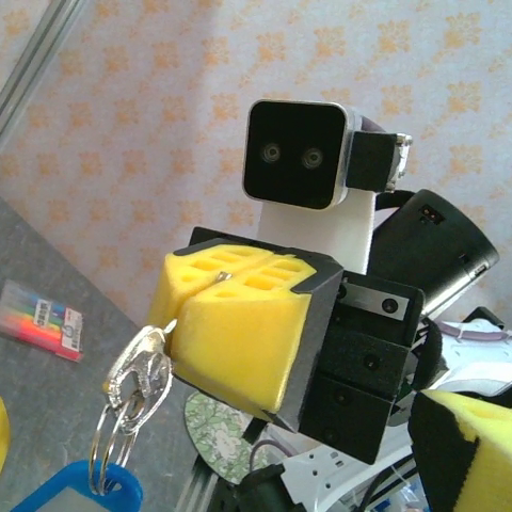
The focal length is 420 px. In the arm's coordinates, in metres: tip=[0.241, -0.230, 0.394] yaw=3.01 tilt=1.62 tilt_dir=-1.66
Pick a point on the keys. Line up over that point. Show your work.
Keys: pixel (139, 371)
Where the gripper would land: below the picture
Offset right in the picture: about -0.018 m
Offset up in the picture: about 0.004 m
Picture right, in the arm's axes = (cos(yaw), sin(yaw)) = (cos(3.01), sin(3.01)) = (-0.991, 0.131)
Picture up, in the arm's axes = (-sin(yaw), cos(yaw)) = (-0.131, -0.991)
Move = offset right * picture right + offset up * picture up = -0.018 * (-0.991, 0.131) + 0.004 * (-0.131, -0.991) = (0.017, -0.006) m
Target = tip + move = (0.241, -0.230) + (0.017, -0.006) = (0.258, -0.236) m
Distance to move = sqrt(0.017^2 + (-0.006)^2) = 0.018 m
Already lined up (within 0.02 m)? 0.018 < 0.02, so yes
